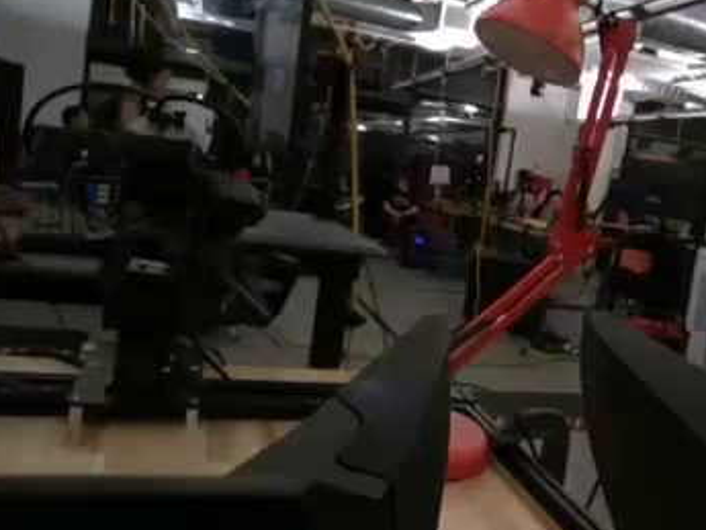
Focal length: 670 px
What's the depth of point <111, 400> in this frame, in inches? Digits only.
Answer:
27.8
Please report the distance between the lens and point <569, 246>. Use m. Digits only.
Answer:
0.615
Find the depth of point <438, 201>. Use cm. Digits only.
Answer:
380.2
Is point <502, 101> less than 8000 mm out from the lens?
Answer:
yes
